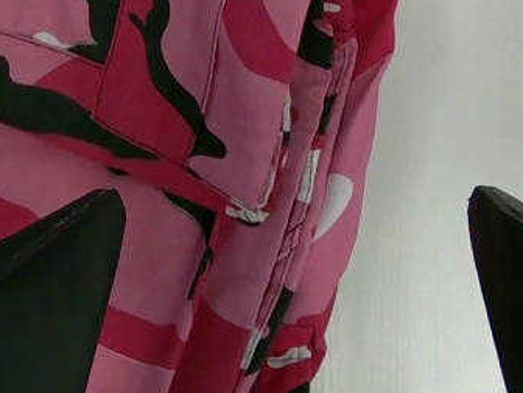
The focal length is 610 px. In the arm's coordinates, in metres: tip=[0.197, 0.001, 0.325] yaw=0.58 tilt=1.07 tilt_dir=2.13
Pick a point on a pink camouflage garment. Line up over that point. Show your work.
Pink camouflage garment: at (159, 28)
Where the gripper would land: (283, 225)
Gap right in the picture ≈ -0.063 m
Gap up in the picture ≈ 0.096 m
Picture right, in the arm's axes = (cos(yaw), sin(yaw)) = (cos(0.58), sin(0.58)) = (0.836, 0.548)
Picture up, in the arm's axes = (-sin(yaw), cos(yaw)) = (-0.548, 0.836)
Move = gap right * picture right + gap up * picture up = -0.063 * (0.836, 0.548) + 0.096 * (-0.548, 0.836) = (-0.105, 0.046) m
Target = tip + move = (0.197, 0.001) + (-0.105, 0.046) = (0.092, 0.047) m
Length of the move = sqrt((-0.105)^2 + 0.046^2) = 0.115 m
Already lined up (within 0.02 m)? 0.115 >= 0.02, so no
